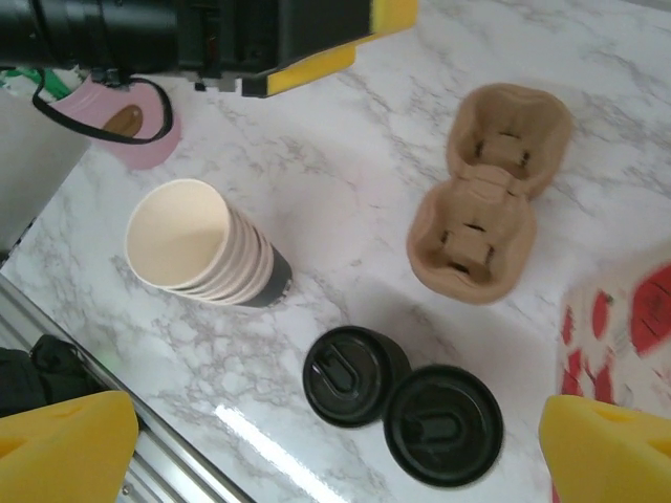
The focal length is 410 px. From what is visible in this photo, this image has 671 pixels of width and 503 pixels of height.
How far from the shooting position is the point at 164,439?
0.47 meters

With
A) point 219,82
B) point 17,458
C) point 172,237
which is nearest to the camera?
point 17,458

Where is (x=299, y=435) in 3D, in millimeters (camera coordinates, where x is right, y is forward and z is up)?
(-38, 440, -193)

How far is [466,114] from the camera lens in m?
0.41

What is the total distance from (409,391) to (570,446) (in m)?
0.24

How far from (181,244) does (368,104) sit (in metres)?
0.32

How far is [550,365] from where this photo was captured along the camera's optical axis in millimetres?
400

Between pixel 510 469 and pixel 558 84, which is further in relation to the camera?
pixel 558 84

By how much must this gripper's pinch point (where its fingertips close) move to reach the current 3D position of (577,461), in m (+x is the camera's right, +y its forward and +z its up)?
(0.047, -0.013, -0.005)

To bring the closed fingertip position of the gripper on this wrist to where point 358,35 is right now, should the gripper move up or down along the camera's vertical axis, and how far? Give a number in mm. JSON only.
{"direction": "up", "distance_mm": 117}

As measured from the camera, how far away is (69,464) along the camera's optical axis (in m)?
0.07

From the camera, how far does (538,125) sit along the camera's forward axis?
1.328ft

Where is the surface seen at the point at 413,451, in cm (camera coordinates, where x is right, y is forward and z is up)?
(5.7, 29.7, -14.2)

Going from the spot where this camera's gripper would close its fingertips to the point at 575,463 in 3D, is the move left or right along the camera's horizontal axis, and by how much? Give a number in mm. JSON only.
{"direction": "right", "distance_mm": 47}

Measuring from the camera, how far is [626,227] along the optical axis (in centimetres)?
41.6

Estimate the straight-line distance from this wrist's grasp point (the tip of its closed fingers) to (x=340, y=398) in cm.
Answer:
26.8

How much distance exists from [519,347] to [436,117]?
0.28 meters

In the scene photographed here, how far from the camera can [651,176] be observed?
42.3 cm

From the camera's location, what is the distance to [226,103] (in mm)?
585

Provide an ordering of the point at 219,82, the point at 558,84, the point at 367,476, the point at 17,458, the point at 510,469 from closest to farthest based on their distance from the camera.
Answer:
the point at 17,458 < the point at 219,82 < the point at 510,469 < the point at 367,476 < the point at 558,84

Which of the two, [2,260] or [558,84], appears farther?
[2,260]

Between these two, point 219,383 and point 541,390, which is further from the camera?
point 219,383

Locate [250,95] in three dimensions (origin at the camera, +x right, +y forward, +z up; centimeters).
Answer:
(-5.5, 26.5, 10.3)

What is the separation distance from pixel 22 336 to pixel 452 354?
0.57 metres

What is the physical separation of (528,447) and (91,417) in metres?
0.41

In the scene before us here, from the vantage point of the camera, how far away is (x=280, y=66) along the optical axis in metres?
0.15

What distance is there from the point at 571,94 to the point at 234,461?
1.834ft
